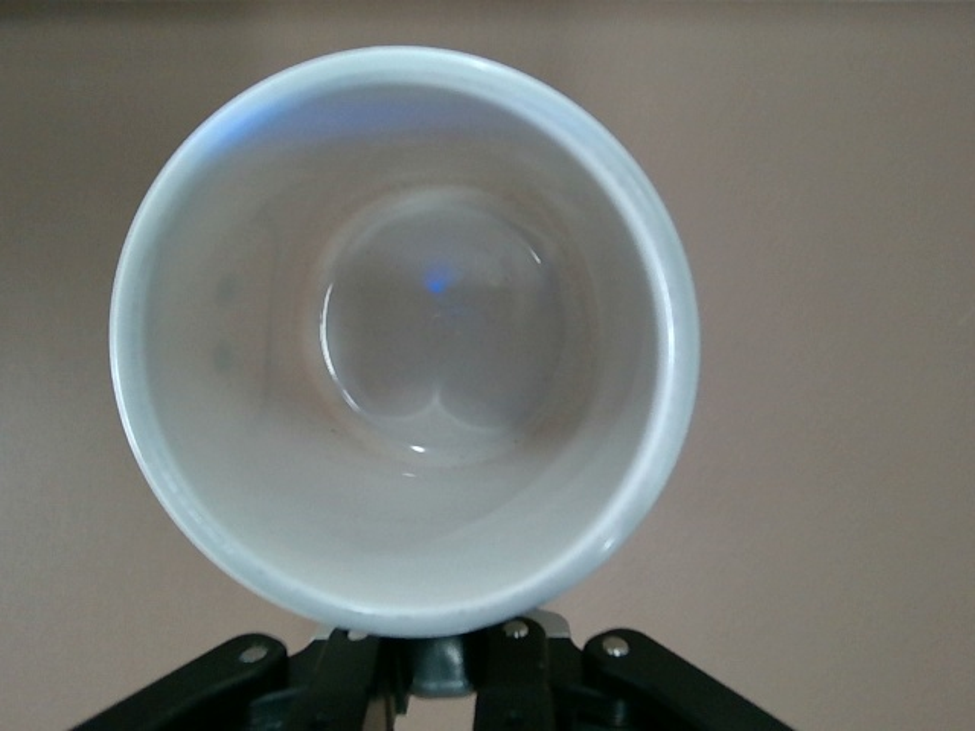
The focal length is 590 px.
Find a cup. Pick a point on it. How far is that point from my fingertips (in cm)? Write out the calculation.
Where the fingertips would meet: at (452, 582), depth ≈ 16.4 cm
Cup: at (404, 316), depth ≈ 18.2 cm
Forward = object depth - fingertip depth = 18.2 - 16.4 = 1.8 cm
Right of the fingertips ≈ -1.6 cm
Down from the fingertips ≈ -7.6 cm
Total distance = sqrt(forward^2 + right^2 + down^2) = sqrt(1.8^2 + (-1.6)^2 + (-7.6)^2) = 8.0 cm
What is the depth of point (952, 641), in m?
0.21
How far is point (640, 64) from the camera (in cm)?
19.9
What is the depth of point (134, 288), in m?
0.10
